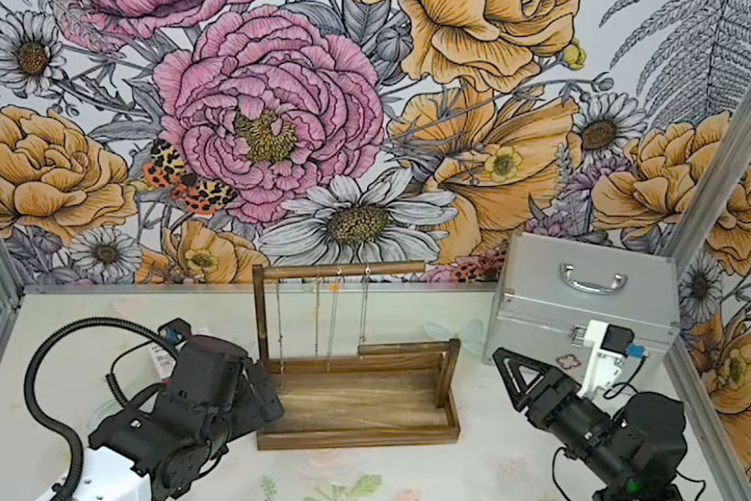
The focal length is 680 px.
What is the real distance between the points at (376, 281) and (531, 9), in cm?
52.7
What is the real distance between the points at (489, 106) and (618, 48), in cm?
18.2
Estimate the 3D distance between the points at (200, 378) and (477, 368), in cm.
63.7
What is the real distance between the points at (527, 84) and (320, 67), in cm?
30.1
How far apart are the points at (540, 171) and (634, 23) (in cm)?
24.3
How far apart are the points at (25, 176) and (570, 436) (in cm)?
89.8
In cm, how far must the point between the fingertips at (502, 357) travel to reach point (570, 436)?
13.2
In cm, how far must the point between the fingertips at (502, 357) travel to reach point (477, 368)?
29.1
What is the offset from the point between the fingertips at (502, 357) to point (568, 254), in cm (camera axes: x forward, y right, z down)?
22.4, 16.7, -15.8
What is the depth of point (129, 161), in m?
1.074
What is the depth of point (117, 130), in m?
1.032
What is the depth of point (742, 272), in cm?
105.5
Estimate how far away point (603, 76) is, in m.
0.975
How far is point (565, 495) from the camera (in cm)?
78.0
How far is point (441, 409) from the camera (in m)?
1.065
